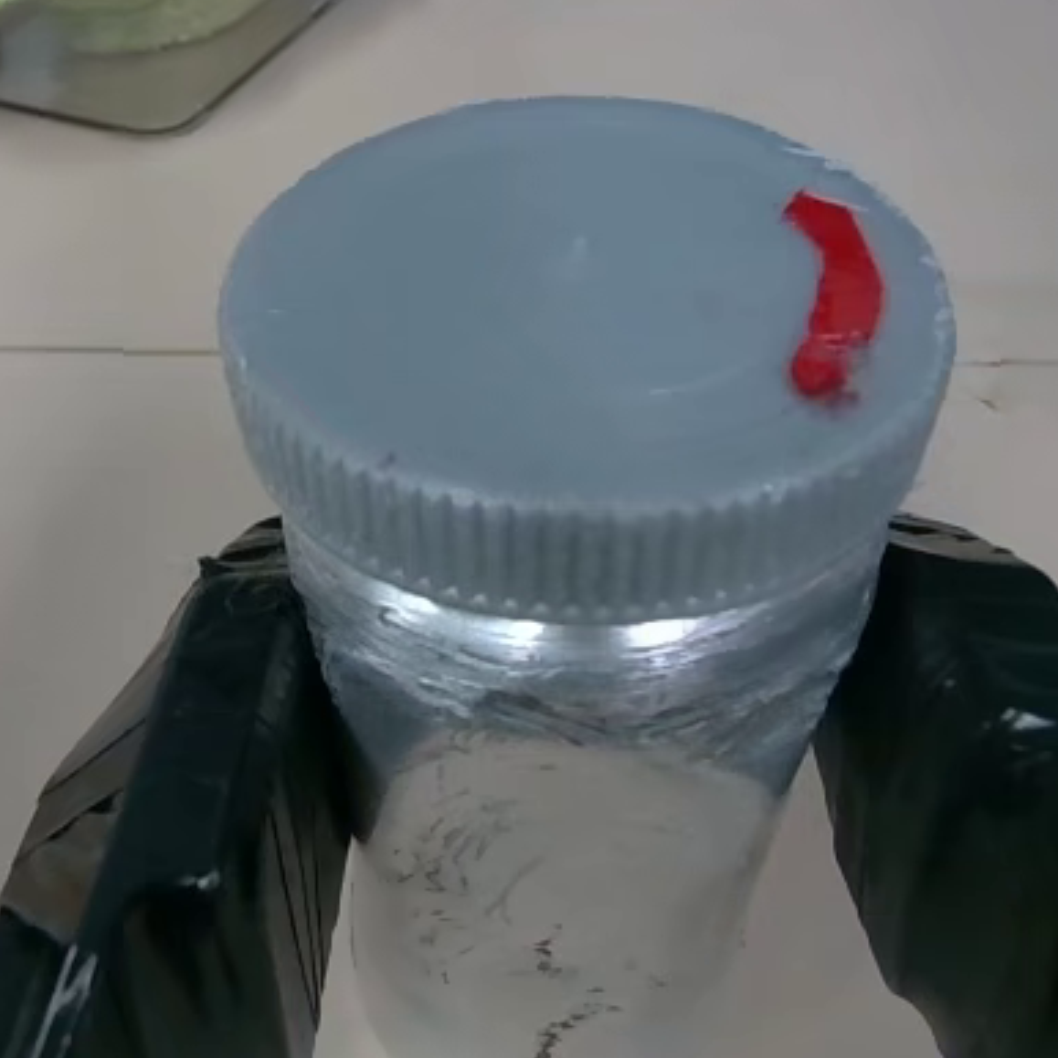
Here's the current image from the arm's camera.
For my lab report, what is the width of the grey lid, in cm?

Approximately 4.0 cm

